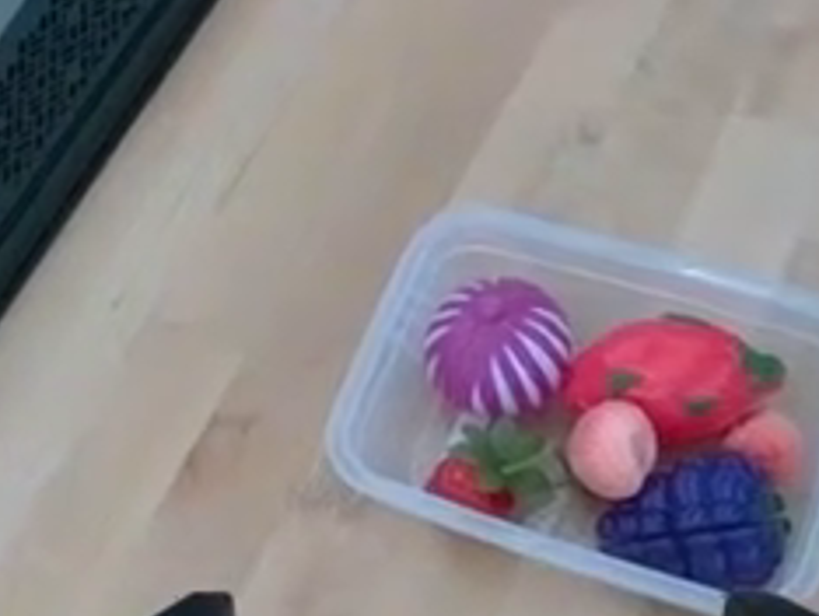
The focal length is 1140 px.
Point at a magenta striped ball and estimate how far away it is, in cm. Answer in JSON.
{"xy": [495, 351], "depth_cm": 41.3}
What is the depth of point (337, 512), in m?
0.442
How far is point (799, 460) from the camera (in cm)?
40.4
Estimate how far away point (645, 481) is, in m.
0.395
